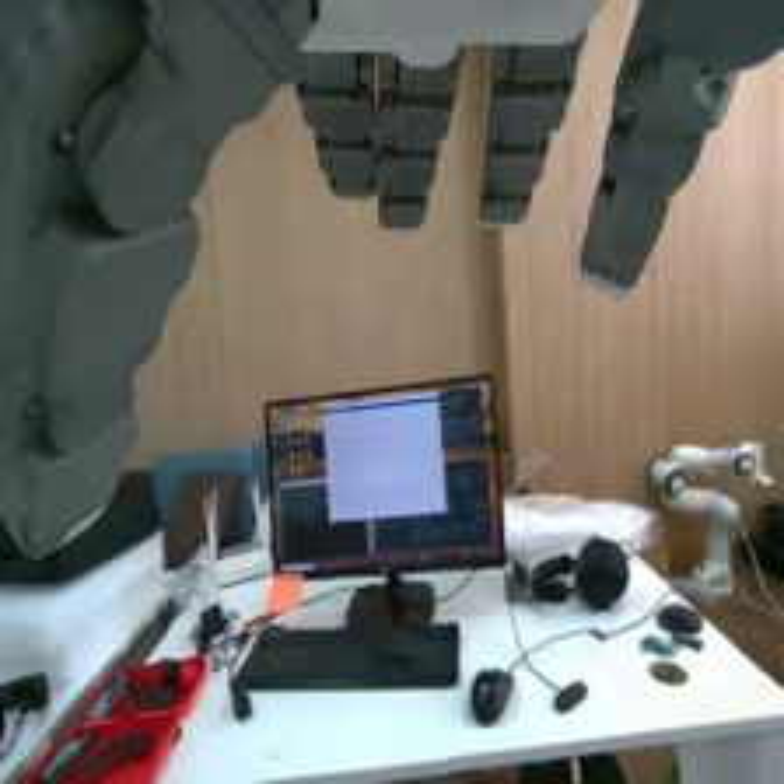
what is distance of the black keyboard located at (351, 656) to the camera about 94.9 cm
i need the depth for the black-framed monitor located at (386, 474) about 109.0 cm
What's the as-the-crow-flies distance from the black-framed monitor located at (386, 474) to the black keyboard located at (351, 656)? about 29.9 cm
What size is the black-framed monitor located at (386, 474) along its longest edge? about 52.5 cm
